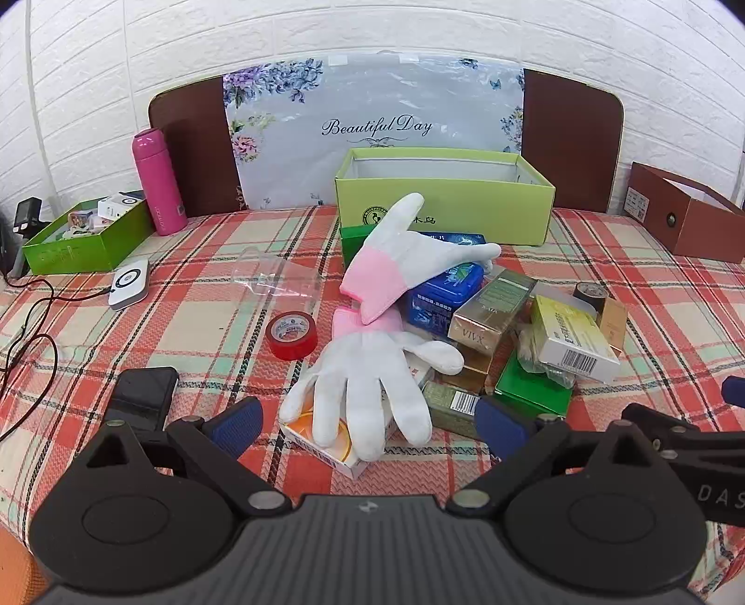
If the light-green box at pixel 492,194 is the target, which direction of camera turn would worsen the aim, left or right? left
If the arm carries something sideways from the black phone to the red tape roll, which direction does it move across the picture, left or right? right
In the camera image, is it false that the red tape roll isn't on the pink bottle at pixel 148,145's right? yes
